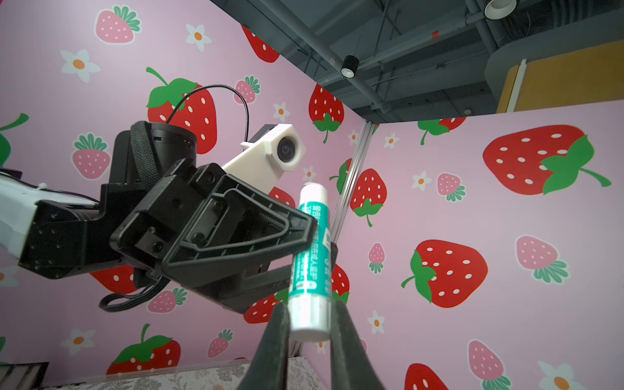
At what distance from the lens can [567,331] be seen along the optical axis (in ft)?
1.277

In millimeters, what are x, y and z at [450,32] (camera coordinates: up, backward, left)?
(1080, -1586, -1035)

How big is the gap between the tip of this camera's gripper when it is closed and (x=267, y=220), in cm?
6.5

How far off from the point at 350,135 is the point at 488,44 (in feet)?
5.272

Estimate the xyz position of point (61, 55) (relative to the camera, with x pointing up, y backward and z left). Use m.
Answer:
(0.252, -0.434, 0.490)

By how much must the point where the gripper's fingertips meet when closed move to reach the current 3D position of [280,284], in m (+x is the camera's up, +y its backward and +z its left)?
(-0.005, -0.047, 0.018)

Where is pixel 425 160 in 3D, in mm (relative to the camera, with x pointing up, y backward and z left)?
(92, -690, -371)

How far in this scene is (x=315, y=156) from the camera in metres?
0.790

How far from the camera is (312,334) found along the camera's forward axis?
0.088 metres

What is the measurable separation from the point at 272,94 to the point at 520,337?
79.5 centimetres

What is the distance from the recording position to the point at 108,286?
0.526m

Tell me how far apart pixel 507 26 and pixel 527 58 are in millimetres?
255

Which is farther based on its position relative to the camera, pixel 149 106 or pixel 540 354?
pixel 149 106

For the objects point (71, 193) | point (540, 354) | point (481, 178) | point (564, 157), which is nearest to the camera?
point (71, 193)

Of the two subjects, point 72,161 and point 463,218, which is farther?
point 463,218

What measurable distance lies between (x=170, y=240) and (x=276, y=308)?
0.086 metres

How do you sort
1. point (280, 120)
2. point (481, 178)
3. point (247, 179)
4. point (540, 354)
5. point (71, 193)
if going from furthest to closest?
point (280, 120)
point (481, 178)
point (540, 354)
point (71, 193)
point (247, 179)

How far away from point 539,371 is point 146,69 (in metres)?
0.986

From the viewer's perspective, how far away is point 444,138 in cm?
66.3

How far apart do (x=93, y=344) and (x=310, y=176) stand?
2.322 ft

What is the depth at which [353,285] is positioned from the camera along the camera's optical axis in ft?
2.513

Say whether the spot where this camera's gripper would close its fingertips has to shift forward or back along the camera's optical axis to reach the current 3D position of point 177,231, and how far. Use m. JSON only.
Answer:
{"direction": "forward", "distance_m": 0.038}

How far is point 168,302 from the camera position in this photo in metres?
0.604

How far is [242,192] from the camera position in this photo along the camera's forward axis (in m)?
0.142

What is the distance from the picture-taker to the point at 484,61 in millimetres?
1923

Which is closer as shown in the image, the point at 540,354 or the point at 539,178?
the point at 540,354

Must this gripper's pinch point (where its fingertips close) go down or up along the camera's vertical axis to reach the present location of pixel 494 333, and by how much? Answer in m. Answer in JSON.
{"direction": "down", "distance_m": 0.227}
